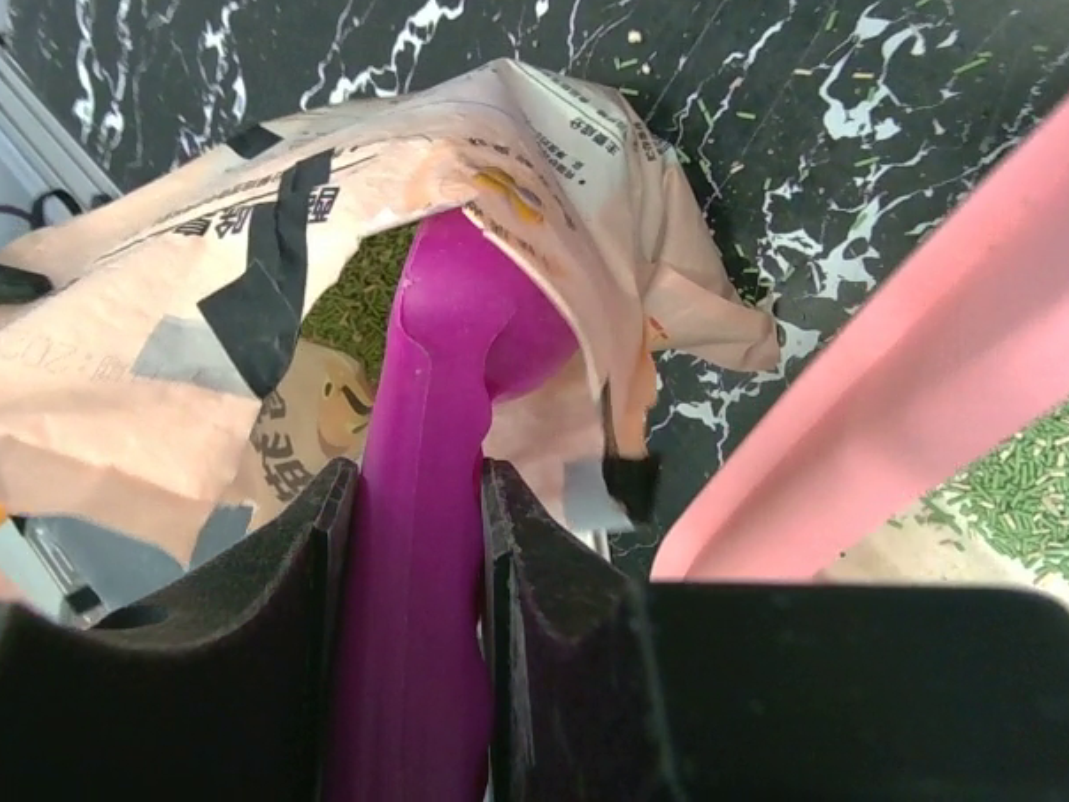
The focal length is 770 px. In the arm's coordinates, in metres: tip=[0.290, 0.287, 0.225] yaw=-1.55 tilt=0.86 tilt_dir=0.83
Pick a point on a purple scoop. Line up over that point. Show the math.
Purple scoop: at (443, 413)
Going straight down, the gripper lands at: (534, 418)
Gap right in the image ≈ 0.007 m (as if seen from straight overhead; perspective puts the point's pixel left of the landing spot)
Gap up in the image ≈ 0.015 m
Image right, in the arm's axes = (cos(yaw), sin(yaw)) = (cos(-1.55), sin(-1.55)) = (0.021, -1.000)
Image up, in the arm's axes = (-sin(yaw), cos(yaw)) = (1.000, 0.021)
Move = gap right × image right + gap up × image up = 0.007 × (0.021, -1.000) + 0.015 × (1.000, 0.021) = (0.015, -0.007) m
Target = tip + move = (0.290, 0.287) + (0.015, -0.007) = (0.305, 0.280) m
Distance to move = √(0.015² + (-0.007)²) = 0.017 m
Lined up already (within 0.02 m)? 0.017 < 0.02, so yes
